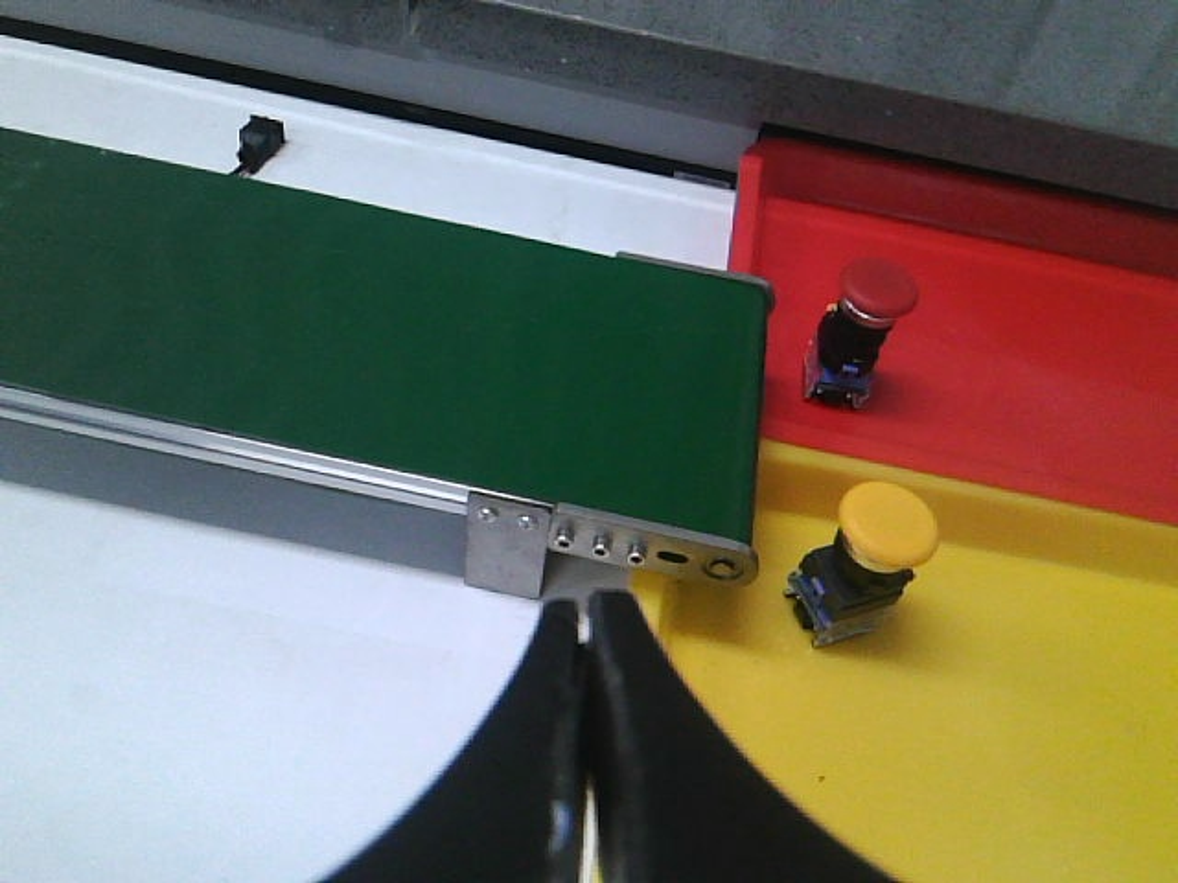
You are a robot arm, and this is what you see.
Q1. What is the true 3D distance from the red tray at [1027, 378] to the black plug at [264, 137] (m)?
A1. About 0.472 m

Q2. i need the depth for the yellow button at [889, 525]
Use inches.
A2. About 13.6 in

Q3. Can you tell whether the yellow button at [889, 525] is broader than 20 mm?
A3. Yes

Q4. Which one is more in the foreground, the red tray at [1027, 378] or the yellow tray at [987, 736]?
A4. The yellow tray

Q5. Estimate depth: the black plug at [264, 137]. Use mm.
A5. About 559 mm

